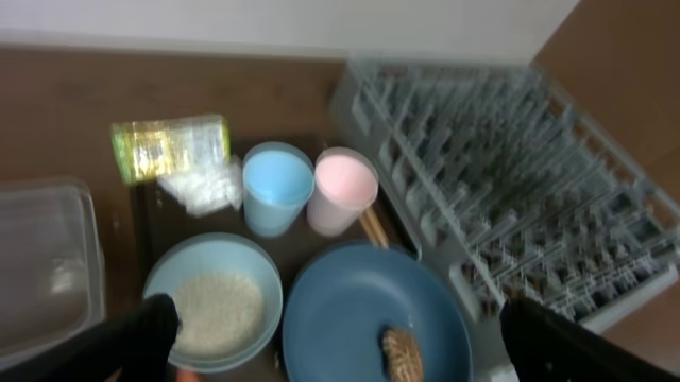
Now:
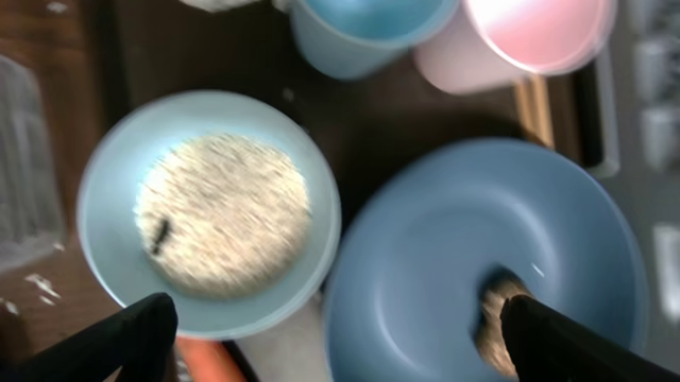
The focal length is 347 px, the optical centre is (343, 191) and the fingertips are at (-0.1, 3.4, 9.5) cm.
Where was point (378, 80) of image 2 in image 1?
[292, 232]
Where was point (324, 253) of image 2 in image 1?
[275, 317]
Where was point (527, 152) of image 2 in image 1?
[375, 251]
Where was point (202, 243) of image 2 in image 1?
[201, 332]
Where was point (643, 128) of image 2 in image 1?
[422, 231]
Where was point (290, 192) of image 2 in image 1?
[252, 298]
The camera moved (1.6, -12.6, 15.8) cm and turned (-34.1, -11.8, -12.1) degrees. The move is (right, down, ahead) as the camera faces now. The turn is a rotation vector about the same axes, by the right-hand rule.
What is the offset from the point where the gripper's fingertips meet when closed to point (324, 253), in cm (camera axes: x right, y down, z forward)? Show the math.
Match in image 1: (275, 317)
Lens distortion: small
Corrected for the turn = (275, 317) rotated by (34.1, 11.8, 12.1) degrees = (348, 95)
Shift in y = 95 − 253 = -158 px
Pixels from centre = 95 − 191 = -96 px
Depth = (focal length × move down − pixels from centre × move ahead) / shift = (347 × (-12.6) − (-96) × 15.8) / (-158) = (-4372.2 − (-1516.8)) / (-158) = -2855.4 / (-158) = 18.1 cm
Right of the camera = (x − centre x) × depth / focal length = (324 − 343) × 18.1 / 347 = -1.0 cm
Down from the camera = (y − centre y) × depth / focal length = (253 − 191) × 18.1 / 347 = 3.2 cm
From the fingertips = (right, down, depth) − fingertips = (-1.0, 3.2, 18.1) − (-0.1, 3.4, 9.5) = (-0.9, -0.2, 8.6) cm
Between the fingers? no
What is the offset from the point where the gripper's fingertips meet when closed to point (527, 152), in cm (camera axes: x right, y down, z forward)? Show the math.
Match in image 1: (375, 251)
Lens distortion: small
Corrected for the turn = (375, 251) rotated by (34.1, 11.8, 12.1) degrees = (466, 48)
Shift in y = 48 − 152 = -104 px
Pixels from centre = 48 − 191 = -143 px
Depth = (focal length × move down − pixels from centre × move ahead) / shift = (347 × (-12.6) − (-143) × 15.8) / (-104) = (-4372.2 − (-2259.4)) / (-104) = -2112.8 / (-104) = 20.3 cm
Right of the camera = (x − centre x) × depth / focal length = (527 − 343) × 20.3 / 347 = 10.8 cm
Down from the camera = (y − centre y) × depth / focal length = (152 − 191) × 20.3 / 347 = -2.3 cm
From the fingertips = (right, down, depth) − fingertips = (10.8, -2.3, 20.3) − (-0.1, 3.4, 9.5) = (10.9, -5.7, 10.8) cm
Between the fingers? no
